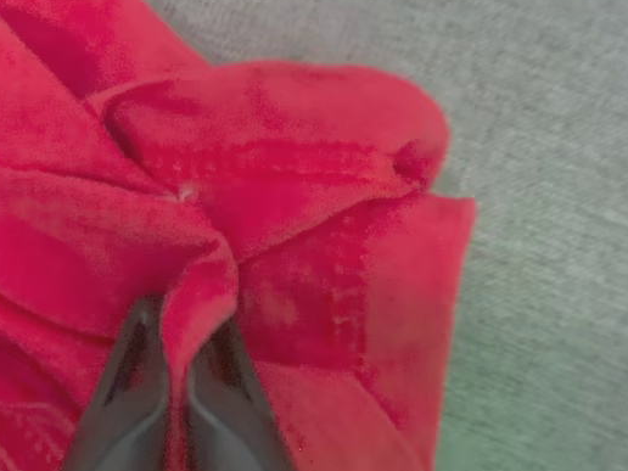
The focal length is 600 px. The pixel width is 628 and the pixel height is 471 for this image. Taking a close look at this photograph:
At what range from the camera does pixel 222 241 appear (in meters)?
0.098

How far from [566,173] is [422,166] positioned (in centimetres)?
3.1

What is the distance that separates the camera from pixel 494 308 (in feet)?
0.392

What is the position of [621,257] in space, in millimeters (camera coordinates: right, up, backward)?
(53, -4, -122)

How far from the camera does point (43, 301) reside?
9.5 cm

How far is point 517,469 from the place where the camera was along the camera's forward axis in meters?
0.121

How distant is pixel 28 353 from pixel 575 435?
0.097 meters

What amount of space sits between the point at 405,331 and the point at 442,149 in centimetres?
3.1

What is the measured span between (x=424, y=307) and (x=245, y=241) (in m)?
0.031

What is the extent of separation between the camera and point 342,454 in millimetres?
102

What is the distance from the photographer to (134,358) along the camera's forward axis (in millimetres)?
81

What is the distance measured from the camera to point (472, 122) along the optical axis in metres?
0.119

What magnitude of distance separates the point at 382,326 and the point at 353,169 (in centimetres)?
2.7

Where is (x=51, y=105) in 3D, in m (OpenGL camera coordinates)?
(-0.044, 0.022, -0.094)

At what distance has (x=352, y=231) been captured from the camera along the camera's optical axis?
10.4 cm

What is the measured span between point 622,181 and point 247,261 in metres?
0.069

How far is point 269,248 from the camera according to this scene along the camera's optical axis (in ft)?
0.338

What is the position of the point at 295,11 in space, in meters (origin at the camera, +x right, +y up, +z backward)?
(-0.003, 0.043, -0.115)
